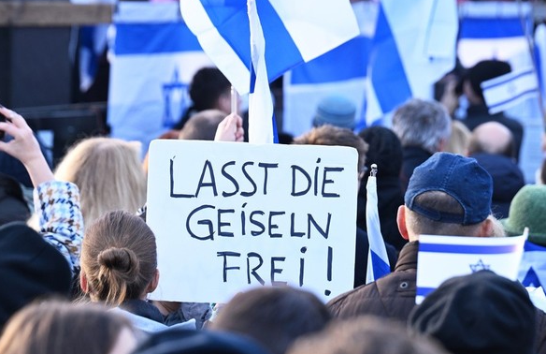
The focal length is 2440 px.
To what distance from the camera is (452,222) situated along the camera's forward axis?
7.62 m

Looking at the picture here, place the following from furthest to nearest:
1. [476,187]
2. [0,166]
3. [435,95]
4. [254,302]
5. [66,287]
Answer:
[435,95]
[0,166]
[476,187]
[66,287]
[254,302]

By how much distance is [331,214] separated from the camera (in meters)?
8.65

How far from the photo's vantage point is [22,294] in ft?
19.1

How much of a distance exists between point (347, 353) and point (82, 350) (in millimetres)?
1025

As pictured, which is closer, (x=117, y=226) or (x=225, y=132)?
(x=117, y=226)

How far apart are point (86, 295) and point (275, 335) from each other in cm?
353

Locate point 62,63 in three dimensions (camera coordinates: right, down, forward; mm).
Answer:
(-1559, -840, 18103)

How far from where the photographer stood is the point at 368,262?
9.47m

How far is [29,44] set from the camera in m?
17.7

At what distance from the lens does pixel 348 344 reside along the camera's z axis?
363 centimetres

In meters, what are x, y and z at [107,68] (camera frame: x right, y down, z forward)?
(-1.56, -1.02, 23.12)

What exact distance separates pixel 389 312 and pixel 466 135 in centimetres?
877

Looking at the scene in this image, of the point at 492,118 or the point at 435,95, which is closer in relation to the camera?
the point at 492,118

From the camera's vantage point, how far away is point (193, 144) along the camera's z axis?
8.68 m

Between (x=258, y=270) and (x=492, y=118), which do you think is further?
(x=492, y=118)

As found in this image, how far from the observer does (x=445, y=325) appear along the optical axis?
222 inches

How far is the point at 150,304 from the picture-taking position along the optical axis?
26.4ft

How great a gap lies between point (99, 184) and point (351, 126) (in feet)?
16.5

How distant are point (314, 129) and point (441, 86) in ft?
37.9

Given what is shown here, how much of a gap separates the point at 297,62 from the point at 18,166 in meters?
3.69

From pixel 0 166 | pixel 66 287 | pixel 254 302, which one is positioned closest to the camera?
pixel 254 302

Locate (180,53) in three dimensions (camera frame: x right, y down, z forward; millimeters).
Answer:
(-734, -981, 19518)
